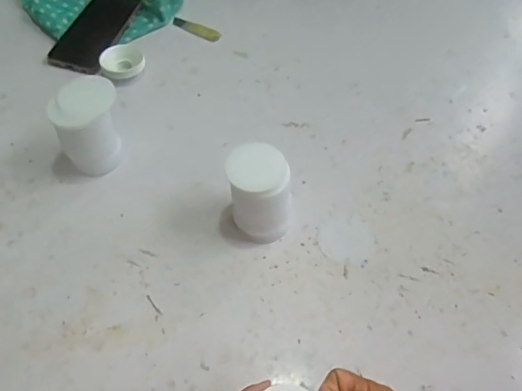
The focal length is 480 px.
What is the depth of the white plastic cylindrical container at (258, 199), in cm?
49.4
